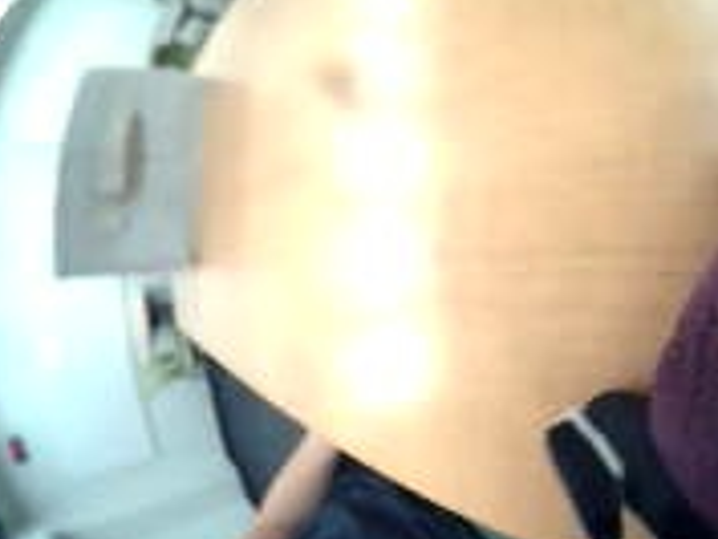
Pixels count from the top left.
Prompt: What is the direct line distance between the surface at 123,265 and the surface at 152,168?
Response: 10.3 cm

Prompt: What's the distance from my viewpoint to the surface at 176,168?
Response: 30.2 cm

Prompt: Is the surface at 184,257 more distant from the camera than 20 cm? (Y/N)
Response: Y

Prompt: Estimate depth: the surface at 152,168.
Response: 28.7 cm

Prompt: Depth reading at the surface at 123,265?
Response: 26.8 cm

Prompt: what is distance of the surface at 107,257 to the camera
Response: 25.8 cm

